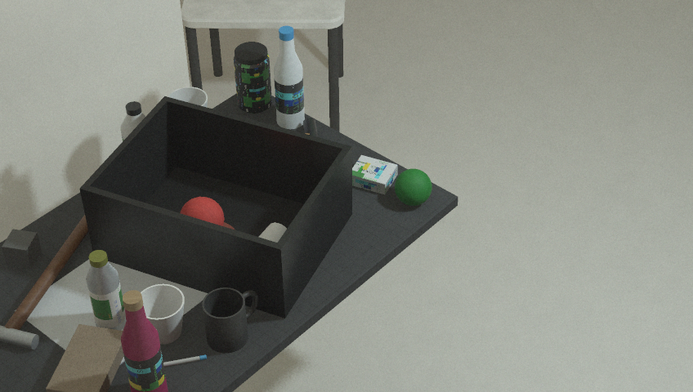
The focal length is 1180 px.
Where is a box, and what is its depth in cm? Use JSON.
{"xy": [373, 174], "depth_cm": 234.4}
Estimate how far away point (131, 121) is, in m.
2.30
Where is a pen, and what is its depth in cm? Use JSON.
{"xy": [185, 360], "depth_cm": 201.7}
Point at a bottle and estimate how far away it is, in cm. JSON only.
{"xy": [288, 82], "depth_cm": 242.6}
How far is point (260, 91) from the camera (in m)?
2.51
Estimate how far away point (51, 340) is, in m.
2.06
